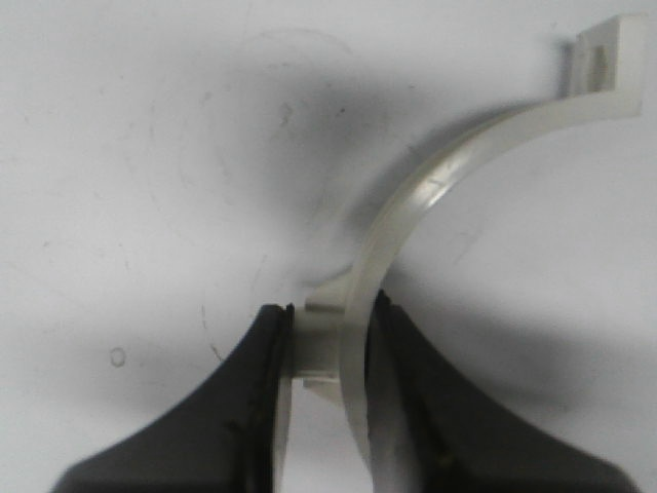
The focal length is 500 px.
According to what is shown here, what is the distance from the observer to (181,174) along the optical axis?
0.140 meters

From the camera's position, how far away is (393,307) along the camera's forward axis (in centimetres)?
12.3

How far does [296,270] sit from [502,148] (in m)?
0.064

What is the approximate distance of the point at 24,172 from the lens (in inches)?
5.53

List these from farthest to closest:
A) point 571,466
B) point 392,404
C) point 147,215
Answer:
1. point 147,215
2. point 392,404
3. point 571,466

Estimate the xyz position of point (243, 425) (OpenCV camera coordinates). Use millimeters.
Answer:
(-12, 28, 70)

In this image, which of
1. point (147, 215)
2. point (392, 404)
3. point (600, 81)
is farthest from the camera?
point (147, 215)

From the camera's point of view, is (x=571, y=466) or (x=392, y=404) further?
(x=392, y=404)

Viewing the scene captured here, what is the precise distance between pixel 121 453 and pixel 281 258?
0.083 metres

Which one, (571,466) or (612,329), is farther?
(612,329)

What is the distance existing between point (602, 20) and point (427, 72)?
4.7 centimetres

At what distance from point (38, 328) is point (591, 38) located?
0.549 ft

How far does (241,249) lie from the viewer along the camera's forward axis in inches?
5.61

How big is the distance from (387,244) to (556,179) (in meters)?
0.054

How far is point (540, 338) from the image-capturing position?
0.145 meters

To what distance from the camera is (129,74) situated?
13.6cm

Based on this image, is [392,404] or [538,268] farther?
[538,268]

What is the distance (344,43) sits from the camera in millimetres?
134

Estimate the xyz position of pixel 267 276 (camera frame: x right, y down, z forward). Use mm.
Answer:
(-18, 15, 144)

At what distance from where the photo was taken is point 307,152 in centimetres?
13.8

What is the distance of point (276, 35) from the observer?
0.134 metres

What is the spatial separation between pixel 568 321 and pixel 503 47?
0.078m

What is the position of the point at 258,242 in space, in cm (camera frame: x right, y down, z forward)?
(-2.0, 0.5, 14.2)
